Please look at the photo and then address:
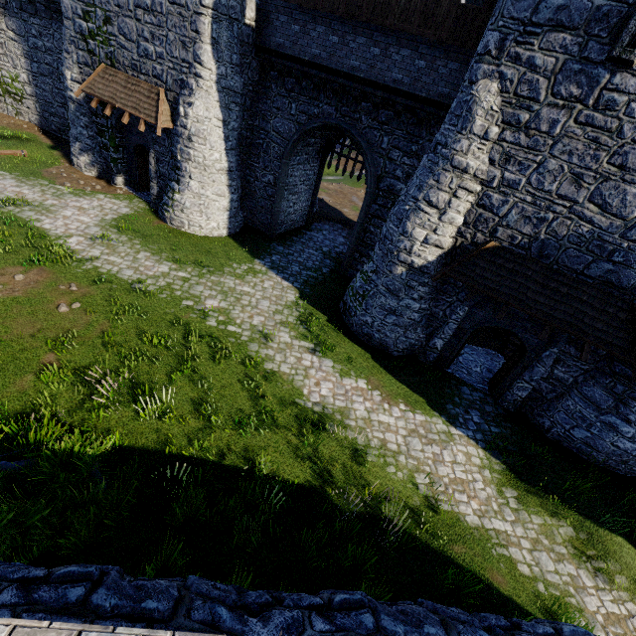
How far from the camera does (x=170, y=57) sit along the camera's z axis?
535 inches

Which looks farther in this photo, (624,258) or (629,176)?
(624,258)

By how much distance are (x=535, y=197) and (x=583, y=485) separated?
334 inches

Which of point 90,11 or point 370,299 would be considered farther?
point 90,11

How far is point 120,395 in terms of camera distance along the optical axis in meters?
8.56

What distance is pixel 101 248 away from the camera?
13.5m

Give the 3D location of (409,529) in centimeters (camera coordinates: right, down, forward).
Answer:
(207, 475, 715)

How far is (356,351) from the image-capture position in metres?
12.6

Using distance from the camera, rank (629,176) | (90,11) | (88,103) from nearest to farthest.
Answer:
(629,176) < (90,11) < (88,103)

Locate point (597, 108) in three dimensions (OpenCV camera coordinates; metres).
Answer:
(7.03, -5.26, 7.99)

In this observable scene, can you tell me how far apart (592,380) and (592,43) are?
9364 millimetres

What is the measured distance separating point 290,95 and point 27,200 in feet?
43.1

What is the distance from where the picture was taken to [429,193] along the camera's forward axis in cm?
1031

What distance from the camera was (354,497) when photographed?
801 centimetres

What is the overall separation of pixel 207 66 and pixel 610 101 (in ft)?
45.4

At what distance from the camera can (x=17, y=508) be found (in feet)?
17.6

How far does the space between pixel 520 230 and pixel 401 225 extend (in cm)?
359

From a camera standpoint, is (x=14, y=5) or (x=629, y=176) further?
(x=14, y=5)

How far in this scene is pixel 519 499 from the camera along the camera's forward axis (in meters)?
9.15

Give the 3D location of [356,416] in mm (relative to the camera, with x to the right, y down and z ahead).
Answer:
(1205, 3114, 10016)

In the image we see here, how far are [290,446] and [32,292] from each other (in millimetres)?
9997

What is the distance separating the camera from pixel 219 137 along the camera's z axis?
48.1ft

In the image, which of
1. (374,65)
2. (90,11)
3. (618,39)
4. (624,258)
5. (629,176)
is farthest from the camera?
(90,11)
